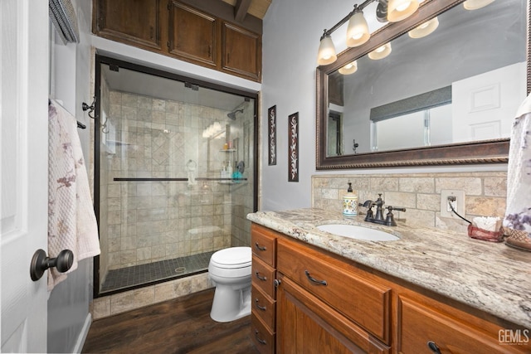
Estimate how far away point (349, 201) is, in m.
1.229
